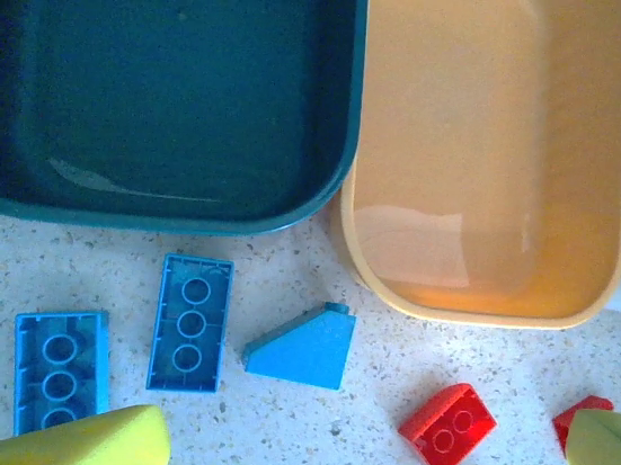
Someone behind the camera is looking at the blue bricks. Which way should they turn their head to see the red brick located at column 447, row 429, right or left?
right
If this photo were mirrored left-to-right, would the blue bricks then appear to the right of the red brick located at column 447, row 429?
yes
